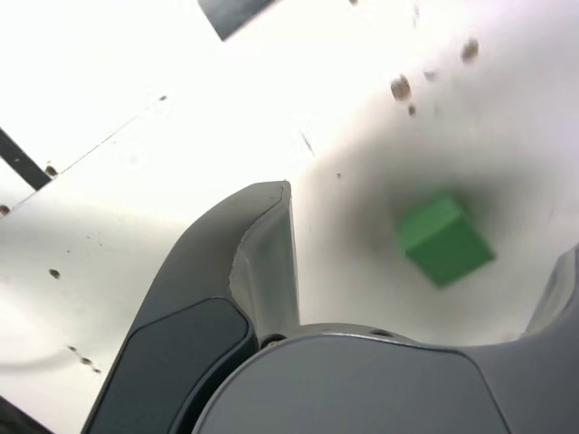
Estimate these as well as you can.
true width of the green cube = 41 mm
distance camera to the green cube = 212 mm
